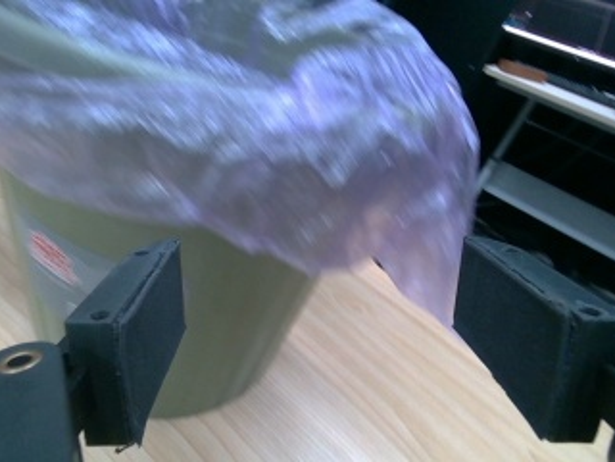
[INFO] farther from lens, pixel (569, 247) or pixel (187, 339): pixel (569, 247)
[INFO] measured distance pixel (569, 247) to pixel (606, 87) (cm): 73
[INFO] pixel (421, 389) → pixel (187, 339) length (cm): 20
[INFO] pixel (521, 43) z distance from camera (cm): 164
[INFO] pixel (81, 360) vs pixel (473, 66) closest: pixel (81, 360)
